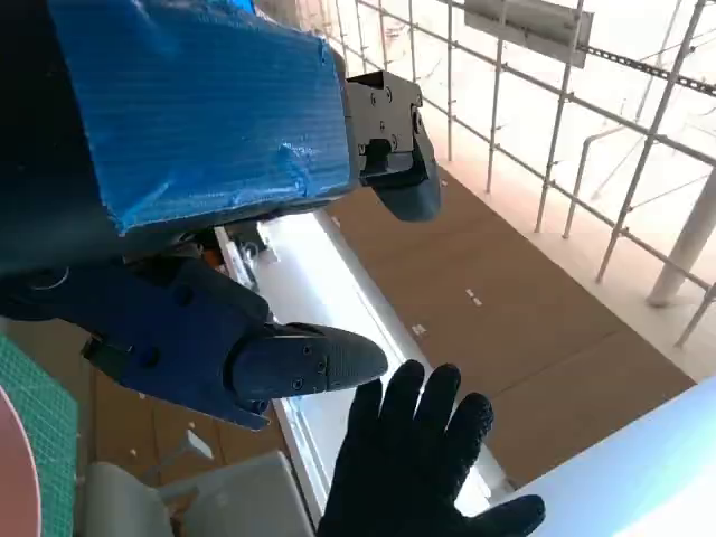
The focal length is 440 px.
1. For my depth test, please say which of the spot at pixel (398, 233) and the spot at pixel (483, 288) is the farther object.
spot at pixel (398, 233)
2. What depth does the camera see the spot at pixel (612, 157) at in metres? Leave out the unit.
2.60
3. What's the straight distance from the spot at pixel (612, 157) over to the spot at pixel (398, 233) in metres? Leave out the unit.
1.35
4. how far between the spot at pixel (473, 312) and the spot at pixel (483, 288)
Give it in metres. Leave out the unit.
0.18
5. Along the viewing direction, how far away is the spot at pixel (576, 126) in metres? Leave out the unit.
2.72
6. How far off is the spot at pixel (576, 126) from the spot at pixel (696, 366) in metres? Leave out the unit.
1.52
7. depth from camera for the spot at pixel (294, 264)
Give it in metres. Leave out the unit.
2.80
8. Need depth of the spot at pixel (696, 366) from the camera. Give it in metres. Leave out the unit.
2.11
